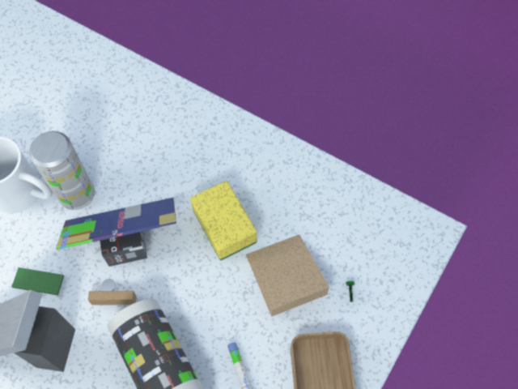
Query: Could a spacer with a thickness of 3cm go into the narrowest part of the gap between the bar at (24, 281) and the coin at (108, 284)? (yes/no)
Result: yes
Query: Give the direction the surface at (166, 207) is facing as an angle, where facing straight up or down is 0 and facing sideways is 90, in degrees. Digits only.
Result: 45
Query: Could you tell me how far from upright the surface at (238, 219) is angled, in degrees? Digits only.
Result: 90
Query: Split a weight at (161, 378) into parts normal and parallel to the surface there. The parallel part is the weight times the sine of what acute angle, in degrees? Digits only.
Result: 4
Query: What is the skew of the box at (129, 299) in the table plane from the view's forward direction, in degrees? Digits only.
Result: 89
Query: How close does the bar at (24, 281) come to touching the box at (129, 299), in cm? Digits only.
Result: 5
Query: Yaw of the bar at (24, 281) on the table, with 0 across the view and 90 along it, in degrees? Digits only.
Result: 10
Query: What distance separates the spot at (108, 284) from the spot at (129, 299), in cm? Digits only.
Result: 5
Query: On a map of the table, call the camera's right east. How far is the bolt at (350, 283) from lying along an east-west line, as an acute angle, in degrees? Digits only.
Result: 90
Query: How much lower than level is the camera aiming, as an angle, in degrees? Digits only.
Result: 64
